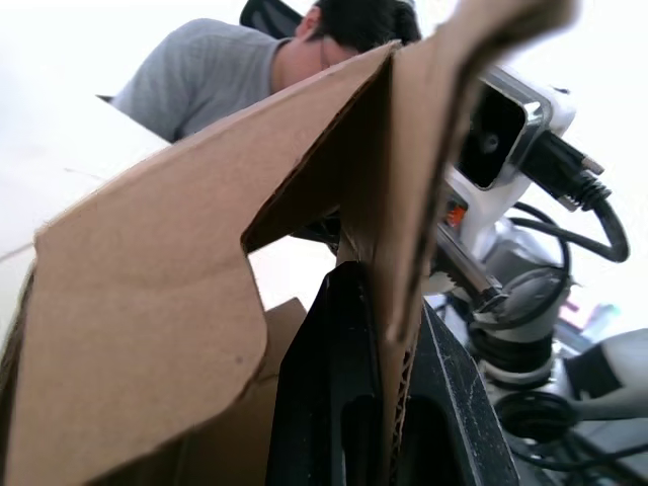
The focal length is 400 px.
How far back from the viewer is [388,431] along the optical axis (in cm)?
6.1

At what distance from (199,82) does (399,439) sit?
822 millimetres

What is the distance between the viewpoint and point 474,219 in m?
0.175

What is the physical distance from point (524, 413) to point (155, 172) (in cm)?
35.4

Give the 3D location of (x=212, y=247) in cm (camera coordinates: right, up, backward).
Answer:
(-1.6, -0.1, -5.7)

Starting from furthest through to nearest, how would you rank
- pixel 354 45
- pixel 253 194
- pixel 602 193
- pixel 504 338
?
pixel 354 45 → pixel 504 338 → pixel 602 193 → pixel 253 194

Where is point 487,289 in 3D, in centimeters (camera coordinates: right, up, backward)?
(5.6, -1.6, -13.7)

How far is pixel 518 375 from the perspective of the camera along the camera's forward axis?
307 millimetres

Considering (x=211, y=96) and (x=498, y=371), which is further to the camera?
(x=211, y=96)

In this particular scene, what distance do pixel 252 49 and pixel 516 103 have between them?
0.746 m

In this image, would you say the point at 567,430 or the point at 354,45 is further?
the point at 354,45

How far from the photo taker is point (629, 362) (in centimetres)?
31.4

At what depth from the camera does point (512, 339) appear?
28.6 cm

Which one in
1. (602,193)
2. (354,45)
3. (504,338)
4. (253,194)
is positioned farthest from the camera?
(354,45)

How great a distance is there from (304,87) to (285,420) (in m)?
0.050

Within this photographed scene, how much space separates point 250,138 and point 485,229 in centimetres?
14.7

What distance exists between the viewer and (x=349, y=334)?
6.7cm

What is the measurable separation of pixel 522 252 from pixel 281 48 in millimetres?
687

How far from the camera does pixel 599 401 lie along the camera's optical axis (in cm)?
31.9

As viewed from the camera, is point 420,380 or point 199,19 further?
point 199,19

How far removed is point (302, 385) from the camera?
61 mm

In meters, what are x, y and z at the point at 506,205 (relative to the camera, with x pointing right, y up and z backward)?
(0.081, 0.016, -0.175)

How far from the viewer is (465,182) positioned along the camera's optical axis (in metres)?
0.172
